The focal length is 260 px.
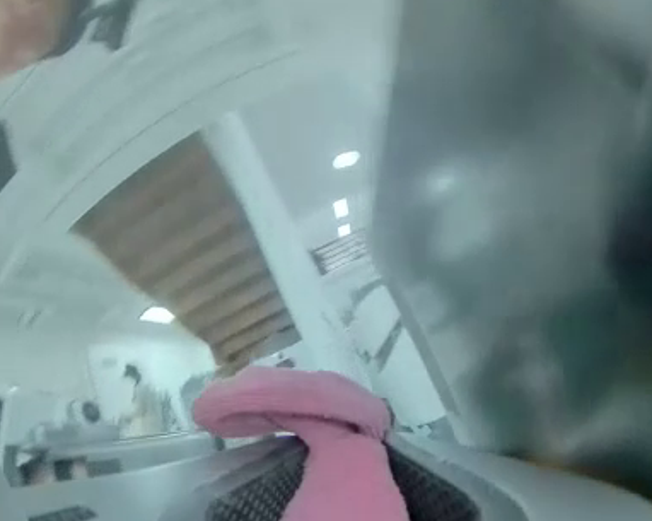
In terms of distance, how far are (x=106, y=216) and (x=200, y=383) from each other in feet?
5.18

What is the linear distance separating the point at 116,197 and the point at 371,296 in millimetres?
2056

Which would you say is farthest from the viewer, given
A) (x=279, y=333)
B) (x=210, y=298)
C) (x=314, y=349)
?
(x=210, y=298)

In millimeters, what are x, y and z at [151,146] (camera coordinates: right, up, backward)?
(-1116, 772, -1487)

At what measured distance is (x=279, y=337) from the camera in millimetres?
1866

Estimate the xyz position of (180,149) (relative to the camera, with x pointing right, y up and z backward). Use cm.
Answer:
(-106.7, 84.7, -177.2)

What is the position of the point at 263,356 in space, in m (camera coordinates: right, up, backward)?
(-0.472, -0.697, -1.802)

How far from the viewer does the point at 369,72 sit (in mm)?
1319

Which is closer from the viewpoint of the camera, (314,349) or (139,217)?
(314,349)

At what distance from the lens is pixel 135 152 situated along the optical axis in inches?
57.47

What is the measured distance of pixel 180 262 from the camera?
7.412 feet

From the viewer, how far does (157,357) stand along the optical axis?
2923mm

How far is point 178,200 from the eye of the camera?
78.25 inches

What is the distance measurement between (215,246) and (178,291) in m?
0.63

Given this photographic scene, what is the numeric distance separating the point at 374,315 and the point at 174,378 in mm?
2834

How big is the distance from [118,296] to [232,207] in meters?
1.85

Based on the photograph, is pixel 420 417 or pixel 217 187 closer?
pixel 420 417

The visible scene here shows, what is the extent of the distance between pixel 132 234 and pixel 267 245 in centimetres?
152.8

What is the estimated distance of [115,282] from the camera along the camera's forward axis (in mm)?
2397

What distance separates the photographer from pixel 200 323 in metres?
2.70

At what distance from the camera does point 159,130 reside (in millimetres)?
1437

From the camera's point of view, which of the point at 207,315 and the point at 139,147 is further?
the point at 207,315

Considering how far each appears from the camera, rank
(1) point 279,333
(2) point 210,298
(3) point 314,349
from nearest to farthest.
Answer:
(3) point 314,349 → (1) point 279,333 → (2) point 210,298
